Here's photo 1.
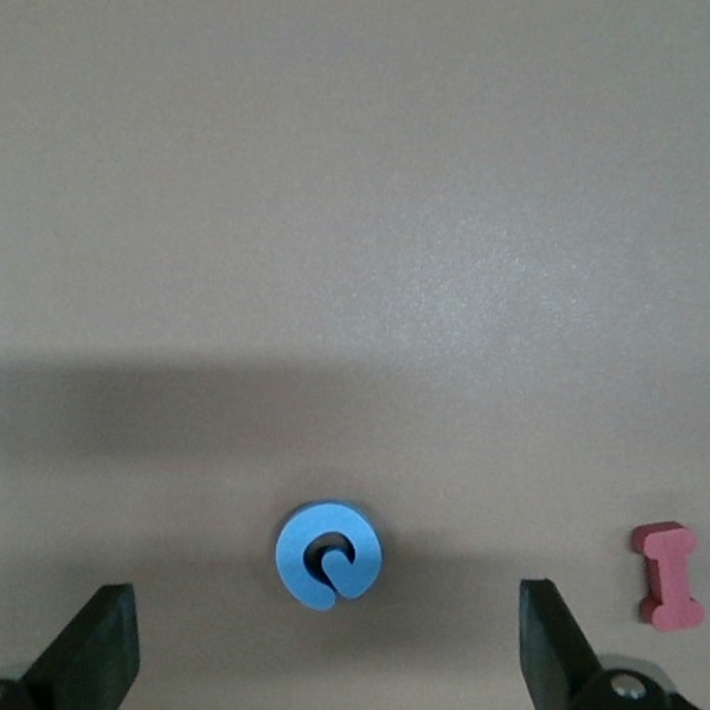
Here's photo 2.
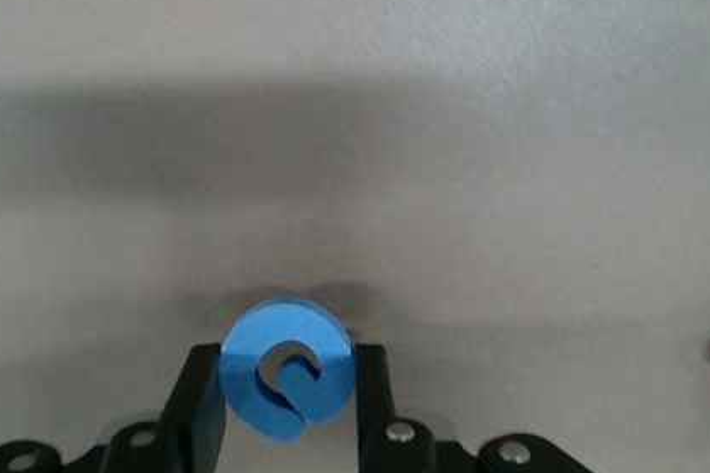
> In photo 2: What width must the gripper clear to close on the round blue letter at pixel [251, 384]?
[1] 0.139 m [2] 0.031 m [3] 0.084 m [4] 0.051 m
[2] 0.031 m
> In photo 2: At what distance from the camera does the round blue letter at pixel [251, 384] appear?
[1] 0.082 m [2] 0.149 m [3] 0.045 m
[2] 0.149 m
